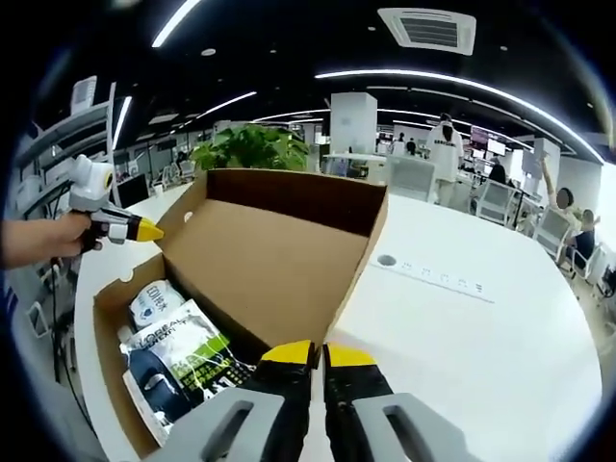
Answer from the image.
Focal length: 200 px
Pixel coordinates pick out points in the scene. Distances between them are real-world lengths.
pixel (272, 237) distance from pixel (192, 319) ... 5.2 inches.
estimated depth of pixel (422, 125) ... 198.3 inches.
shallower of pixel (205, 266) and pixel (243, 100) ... Pixel (205, 266).
